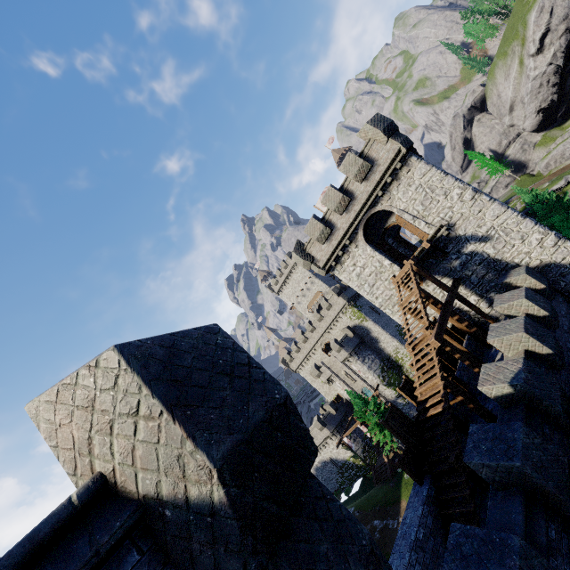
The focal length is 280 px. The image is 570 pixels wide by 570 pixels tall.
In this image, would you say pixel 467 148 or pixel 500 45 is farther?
pixel 467 148

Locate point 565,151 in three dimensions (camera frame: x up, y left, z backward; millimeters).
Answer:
(24411, -51352, -52250)

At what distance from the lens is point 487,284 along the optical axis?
17.8 metres

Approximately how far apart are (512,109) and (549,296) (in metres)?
69.1

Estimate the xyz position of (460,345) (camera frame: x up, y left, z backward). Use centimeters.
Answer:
(-323, -942, -1534)

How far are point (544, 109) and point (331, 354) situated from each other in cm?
6362

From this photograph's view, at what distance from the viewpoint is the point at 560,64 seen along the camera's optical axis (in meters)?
50.2

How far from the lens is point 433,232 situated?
59.9 ft

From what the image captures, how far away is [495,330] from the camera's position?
12.0 meters

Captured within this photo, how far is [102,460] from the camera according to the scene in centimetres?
220

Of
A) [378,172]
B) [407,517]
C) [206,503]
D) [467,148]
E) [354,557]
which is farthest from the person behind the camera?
[467,148]

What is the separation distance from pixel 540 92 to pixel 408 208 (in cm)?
6181

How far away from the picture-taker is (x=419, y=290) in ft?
50.4

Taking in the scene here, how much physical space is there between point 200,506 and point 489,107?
90.2 m

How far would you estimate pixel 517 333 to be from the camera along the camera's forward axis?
36.0ft

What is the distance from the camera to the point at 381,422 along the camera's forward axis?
11.7m

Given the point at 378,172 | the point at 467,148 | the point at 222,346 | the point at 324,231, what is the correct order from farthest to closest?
the point at 467,148, the point at 324,231, the point at 378,172, the point at 222,346

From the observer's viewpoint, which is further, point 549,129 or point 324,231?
point 549,129

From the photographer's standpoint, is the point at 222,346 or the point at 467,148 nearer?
the point at 222,346

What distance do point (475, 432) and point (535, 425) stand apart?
190 cm

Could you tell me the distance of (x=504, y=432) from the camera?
7602 millimetres

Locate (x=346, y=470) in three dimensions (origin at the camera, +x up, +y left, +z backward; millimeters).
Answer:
(-32375, -10792, -49688)

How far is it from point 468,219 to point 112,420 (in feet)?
67.7
